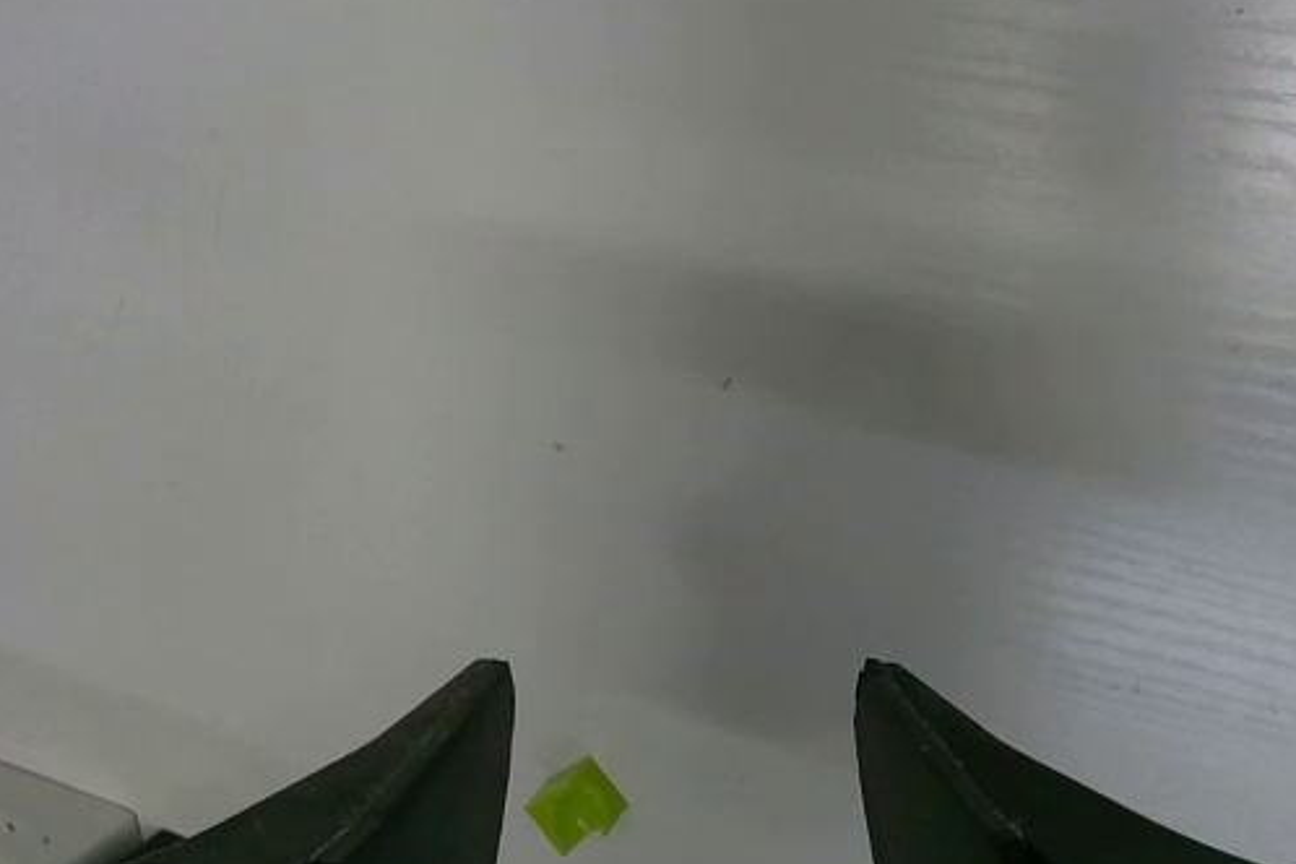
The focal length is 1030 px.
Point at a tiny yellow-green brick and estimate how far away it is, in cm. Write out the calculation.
Location: (581, 802)
Opposite edges: (542, 831), (611, 780)
Apparent size = √((611 - 542)² + (831 - 780)²) = 86 px
Real size ≈ 2.0 cm
Depth = focal length × real size / apparent size = 1030 × 2.0 / 86 = 24.0 cm
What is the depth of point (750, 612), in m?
0.216
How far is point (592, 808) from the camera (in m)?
0.245
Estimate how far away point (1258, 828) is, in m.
0.193
